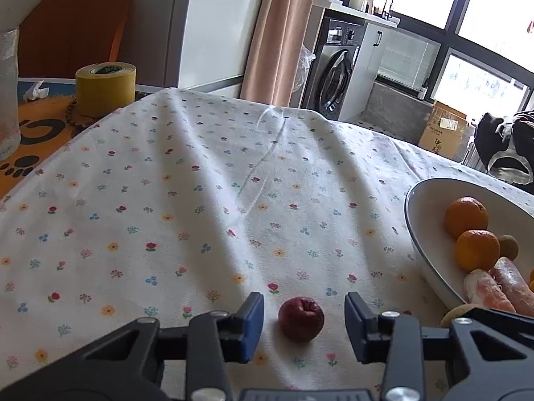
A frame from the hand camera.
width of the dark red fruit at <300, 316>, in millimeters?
About 24 mm.
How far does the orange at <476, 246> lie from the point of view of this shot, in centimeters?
About 23.1 cm.
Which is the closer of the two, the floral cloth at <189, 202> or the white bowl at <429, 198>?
The floral cloth.
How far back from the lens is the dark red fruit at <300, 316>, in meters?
About 0.166 m.
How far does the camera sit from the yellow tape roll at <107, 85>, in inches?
About 12.0 in.
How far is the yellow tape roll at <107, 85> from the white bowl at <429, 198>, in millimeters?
About 359 mm.
